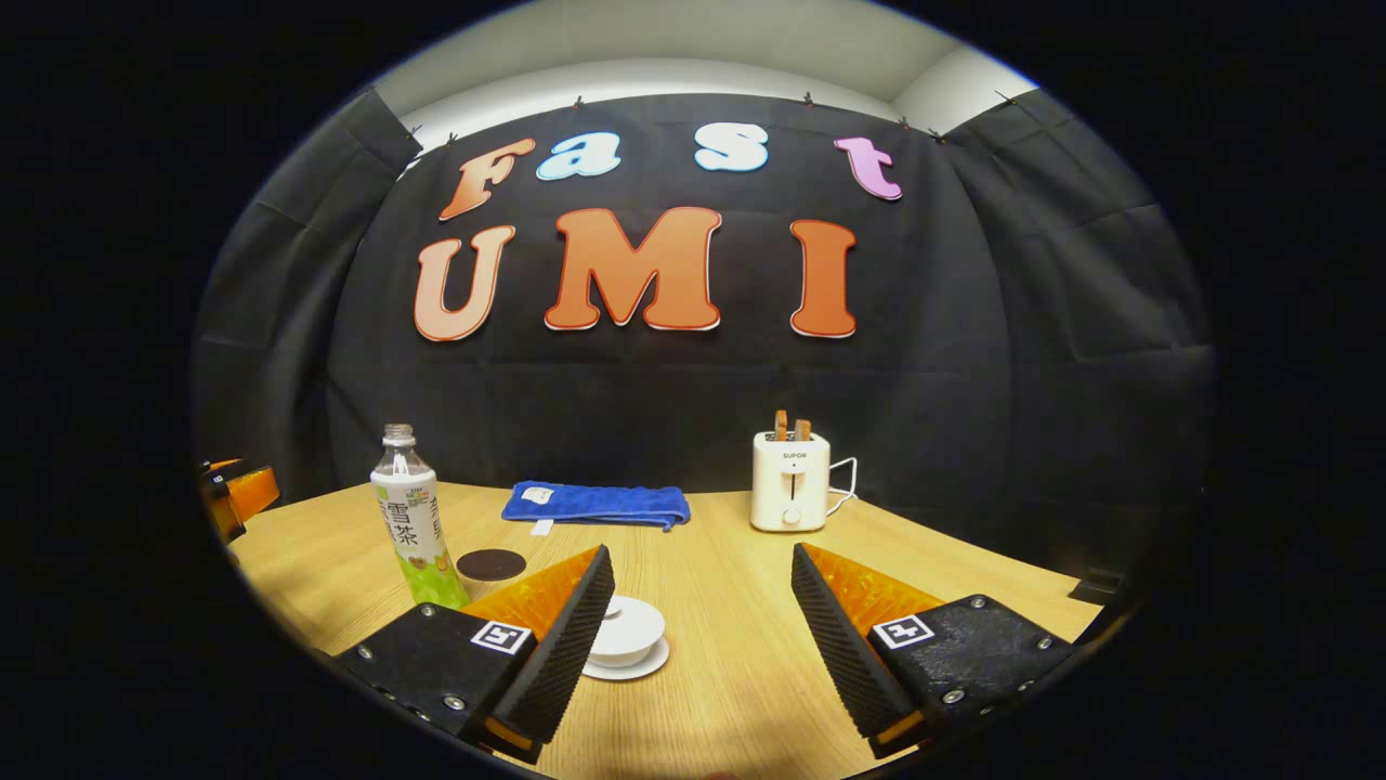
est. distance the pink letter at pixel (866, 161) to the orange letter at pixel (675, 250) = 74.1 cm
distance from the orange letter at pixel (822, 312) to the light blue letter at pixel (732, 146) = 58.2 cm
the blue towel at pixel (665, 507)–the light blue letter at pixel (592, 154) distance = 98.4 cm
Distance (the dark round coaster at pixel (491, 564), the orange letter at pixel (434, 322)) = 65.4 cm
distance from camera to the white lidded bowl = 17.6 cm
